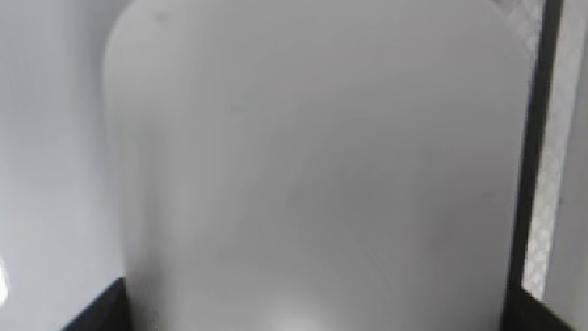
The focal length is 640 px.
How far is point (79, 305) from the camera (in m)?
0.150
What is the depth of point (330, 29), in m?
0.094
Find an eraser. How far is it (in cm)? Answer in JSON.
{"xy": [315, 246], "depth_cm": 10.2}
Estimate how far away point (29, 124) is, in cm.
13.1
